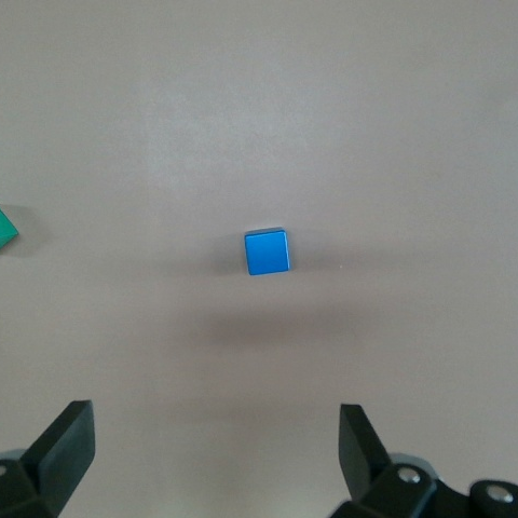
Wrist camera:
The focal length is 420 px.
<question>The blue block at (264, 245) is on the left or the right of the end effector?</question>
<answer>right</answer>
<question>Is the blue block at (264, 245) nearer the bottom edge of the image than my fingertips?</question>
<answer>no</answer>
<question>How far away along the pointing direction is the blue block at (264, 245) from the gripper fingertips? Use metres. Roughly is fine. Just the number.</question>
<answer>0.34</answer>
